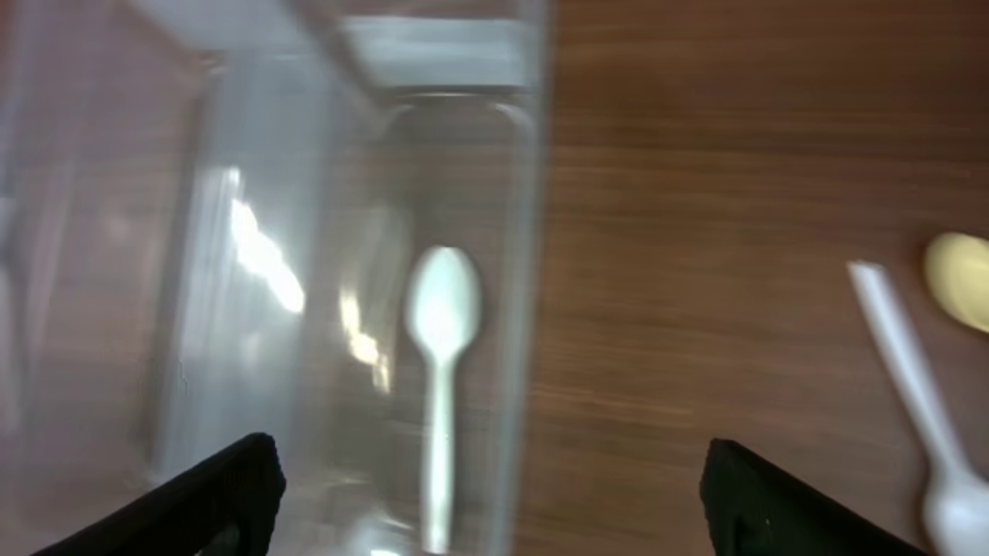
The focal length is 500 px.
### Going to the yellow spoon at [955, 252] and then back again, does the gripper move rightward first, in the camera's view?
yes

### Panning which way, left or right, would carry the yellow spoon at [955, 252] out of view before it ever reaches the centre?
left

